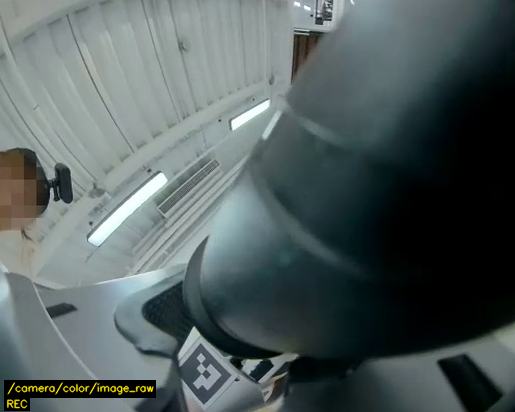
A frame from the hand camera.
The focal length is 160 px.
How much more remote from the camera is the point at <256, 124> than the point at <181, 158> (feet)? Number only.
4.2
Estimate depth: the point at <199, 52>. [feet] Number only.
4.5
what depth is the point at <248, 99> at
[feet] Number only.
8.7
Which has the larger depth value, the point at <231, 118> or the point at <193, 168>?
point at <193, 168>
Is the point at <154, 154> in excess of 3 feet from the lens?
Yes.
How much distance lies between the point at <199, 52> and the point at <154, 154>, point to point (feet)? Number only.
4.8
